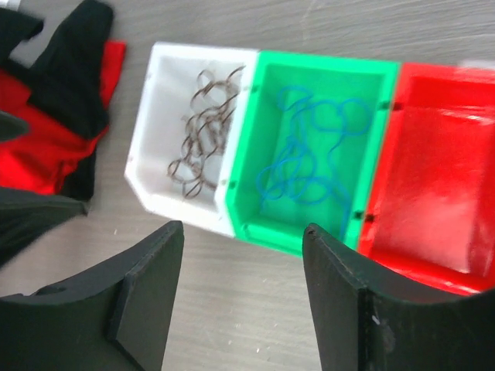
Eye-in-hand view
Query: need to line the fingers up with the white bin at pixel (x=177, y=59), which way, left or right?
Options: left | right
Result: left
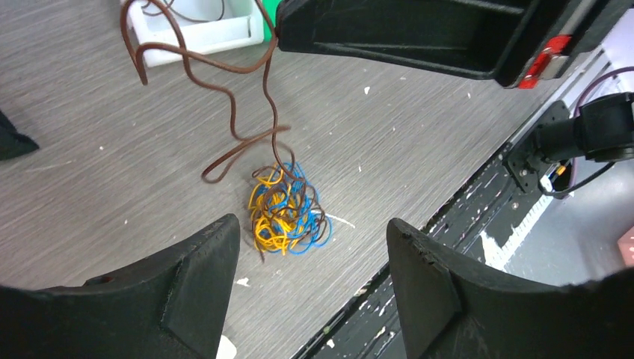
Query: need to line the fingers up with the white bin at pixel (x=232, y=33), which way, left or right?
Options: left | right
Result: left
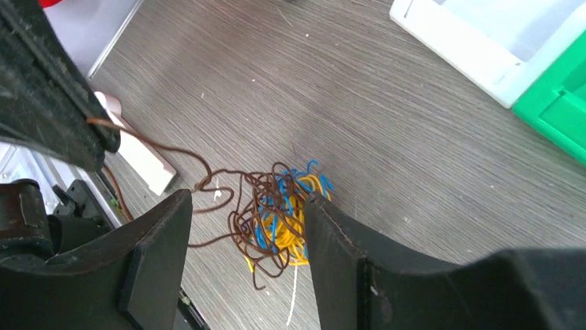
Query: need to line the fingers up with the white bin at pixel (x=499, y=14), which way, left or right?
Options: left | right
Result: right
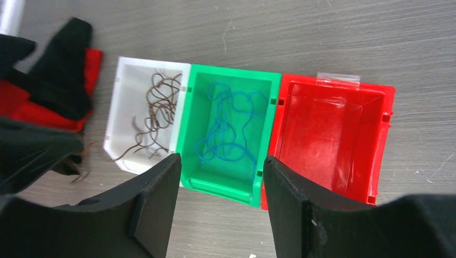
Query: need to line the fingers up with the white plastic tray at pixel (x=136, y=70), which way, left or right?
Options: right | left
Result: left
